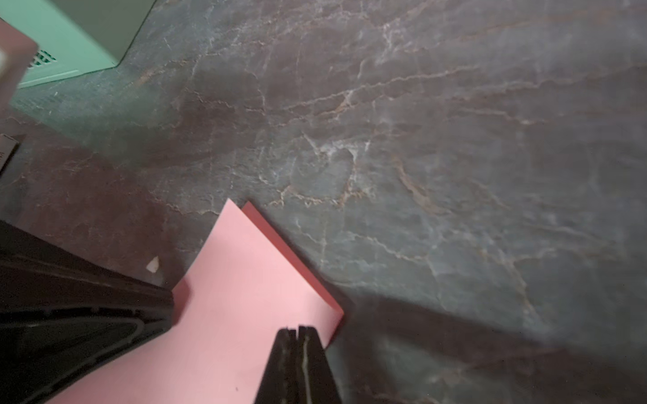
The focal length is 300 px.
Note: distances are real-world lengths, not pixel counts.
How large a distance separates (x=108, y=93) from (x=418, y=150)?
283 millimetres

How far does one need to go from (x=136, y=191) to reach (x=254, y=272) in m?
0.113

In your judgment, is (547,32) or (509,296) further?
(547,32)

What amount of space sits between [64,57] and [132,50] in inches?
3.07

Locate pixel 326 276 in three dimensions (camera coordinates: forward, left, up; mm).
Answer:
(127, -1, -28)

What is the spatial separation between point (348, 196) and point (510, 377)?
0.250ft

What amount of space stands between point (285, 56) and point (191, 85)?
79 mm

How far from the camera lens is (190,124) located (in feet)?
0.641

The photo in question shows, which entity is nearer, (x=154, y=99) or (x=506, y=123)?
(x=506, y=123)

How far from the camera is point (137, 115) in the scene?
22.4 cm

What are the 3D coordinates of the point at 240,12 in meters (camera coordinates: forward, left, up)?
(0.226, 0.067, 0.143)

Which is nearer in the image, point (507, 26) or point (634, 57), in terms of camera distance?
point (634, 57)

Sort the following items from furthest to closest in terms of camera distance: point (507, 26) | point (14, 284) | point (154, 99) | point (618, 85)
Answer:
1. point (154, 99)
2. point (507, 26)
3. point (618, 85)
4. point (14, 284)

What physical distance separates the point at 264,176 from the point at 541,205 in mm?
115

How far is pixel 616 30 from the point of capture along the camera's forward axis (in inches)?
4.85

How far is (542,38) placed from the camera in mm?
132

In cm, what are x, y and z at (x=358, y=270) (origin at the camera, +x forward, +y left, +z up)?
(12.4, -1.3, -2.4)

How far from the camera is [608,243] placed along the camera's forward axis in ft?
0.334

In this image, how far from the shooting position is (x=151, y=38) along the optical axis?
0.267m

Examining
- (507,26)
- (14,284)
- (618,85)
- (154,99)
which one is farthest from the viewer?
(154,99)

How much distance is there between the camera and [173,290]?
15.0 centimetres

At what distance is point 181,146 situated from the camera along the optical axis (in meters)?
0.190

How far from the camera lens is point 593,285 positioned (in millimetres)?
100
